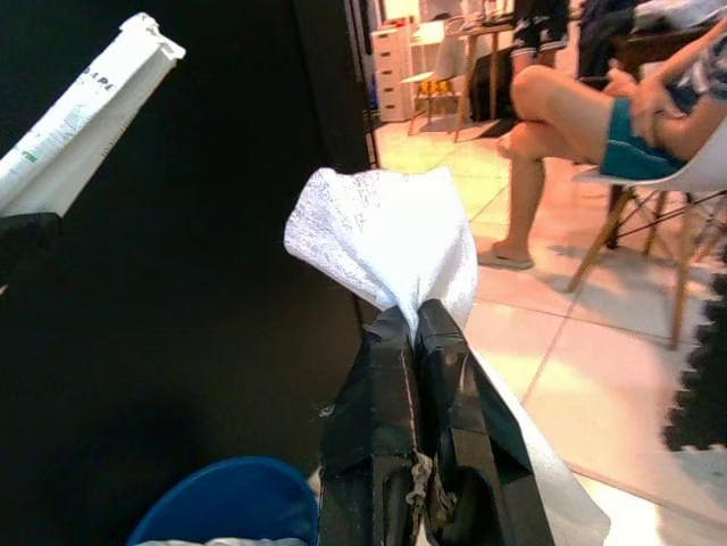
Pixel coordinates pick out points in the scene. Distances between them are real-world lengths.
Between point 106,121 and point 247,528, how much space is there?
819 mm

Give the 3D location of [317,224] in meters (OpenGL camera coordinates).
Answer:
(-0.012, 0.011, -0.118)

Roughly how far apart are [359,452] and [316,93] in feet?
2.871

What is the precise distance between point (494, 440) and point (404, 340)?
2.5 cm

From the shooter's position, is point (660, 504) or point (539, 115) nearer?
point (660, 504)

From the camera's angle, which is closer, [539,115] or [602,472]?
[602,472]

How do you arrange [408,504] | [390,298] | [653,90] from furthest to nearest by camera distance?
[653,90], [390,298], [408,504]

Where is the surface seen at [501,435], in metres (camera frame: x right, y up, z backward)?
(0.019, -0.024, -0.065)

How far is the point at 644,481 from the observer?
2.934 ft

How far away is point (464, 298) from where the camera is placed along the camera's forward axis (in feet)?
0.384

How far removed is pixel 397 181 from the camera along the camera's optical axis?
0.416ft

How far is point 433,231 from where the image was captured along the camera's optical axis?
115mm

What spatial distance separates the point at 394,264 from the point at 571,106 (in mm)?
1240

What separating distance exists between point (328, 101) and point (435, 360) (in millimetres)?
883

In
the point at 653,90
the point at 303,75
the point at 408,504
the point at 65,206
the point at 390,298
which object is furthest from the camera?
the point at 653,90

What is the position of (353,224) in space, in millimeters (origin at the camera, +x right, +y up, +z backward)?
(-2, 11, -114)

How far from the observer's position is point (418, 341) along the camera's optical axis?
0.280 ft

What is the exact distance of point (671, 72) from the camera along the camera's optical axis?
1082 millimetres

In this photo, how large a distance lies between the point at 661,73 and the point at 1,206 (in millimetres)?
1318

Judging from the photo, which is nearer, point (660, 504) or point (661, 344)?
point (660, 504)

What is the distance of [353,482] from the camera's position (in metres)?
0.062

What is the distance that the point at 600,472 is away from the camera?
3.031ft

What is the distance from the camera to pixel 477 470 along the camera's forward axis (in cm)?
6.0
